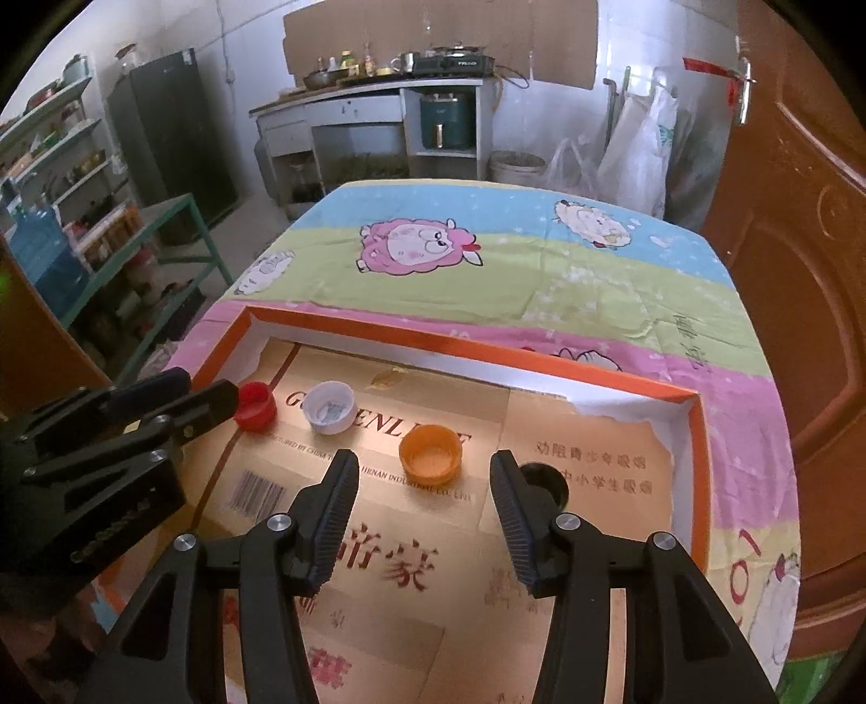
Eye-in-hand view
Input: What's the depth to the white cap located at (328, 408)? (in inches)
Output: 7.2 inches
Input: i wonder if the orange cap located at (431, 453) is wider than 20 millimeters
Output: yes
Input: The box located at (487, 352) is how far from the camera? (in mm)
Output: 177 millimeters
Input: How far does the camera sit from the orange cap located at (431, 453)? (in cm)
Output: 16.3 centimeters
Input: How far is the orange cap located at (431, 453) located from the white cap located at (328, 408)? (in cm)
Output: 6.5 centimeters
